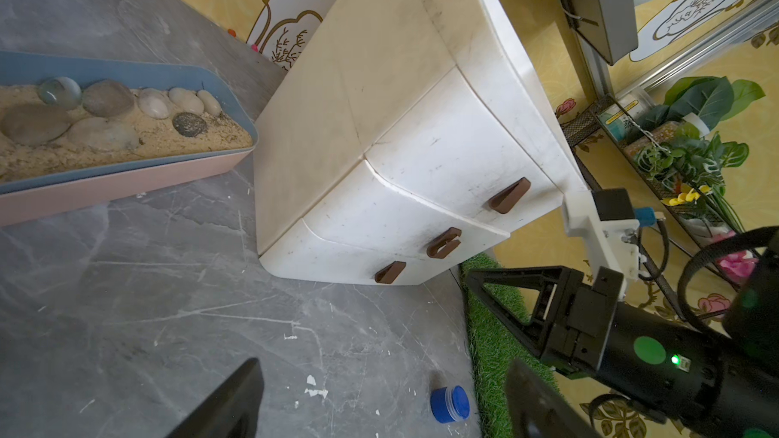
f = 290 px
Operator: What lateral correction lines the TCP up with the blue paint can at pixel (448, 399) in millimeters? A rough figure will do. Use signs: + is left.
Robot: -78
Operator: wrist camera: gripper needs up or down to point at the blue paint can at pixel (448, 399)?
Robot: down
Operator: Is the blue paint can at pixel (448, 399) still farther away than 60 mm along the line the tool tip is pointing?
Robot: Yes
